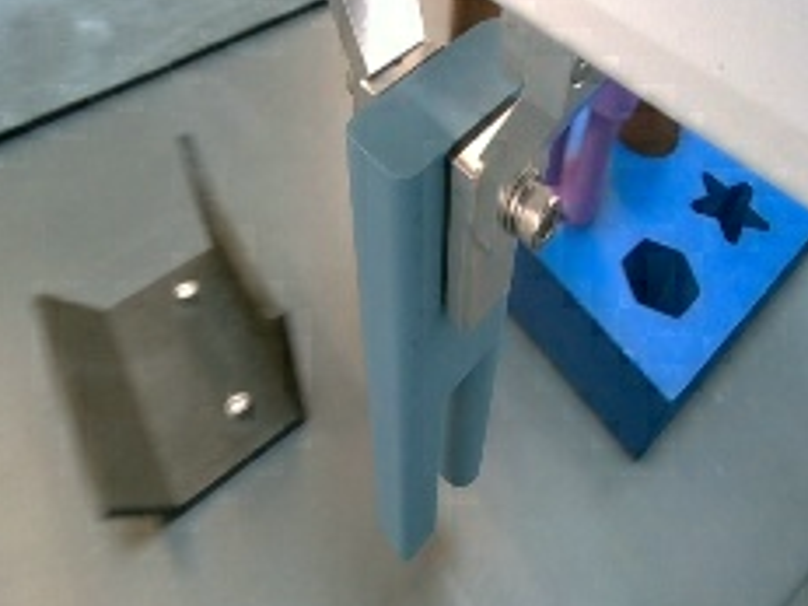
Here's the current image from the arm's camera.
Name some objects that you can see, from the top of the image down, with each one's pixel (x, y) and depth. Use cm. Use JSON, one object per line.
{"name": "purple plastic peg", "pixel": [578, 176], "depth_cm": 30.0}
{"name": "dark metal bracket", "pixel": [176, 387], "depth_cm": 31.6}

